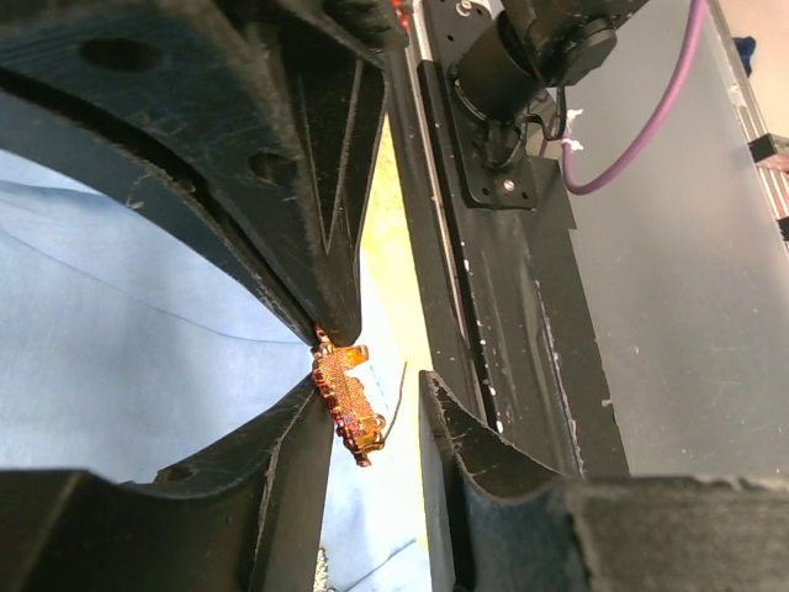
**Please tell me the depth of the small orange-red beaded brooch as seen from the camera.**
Approx. 12.9 cm.

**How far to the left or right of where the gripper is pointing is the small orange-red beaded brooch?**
0.3 cm to the left.

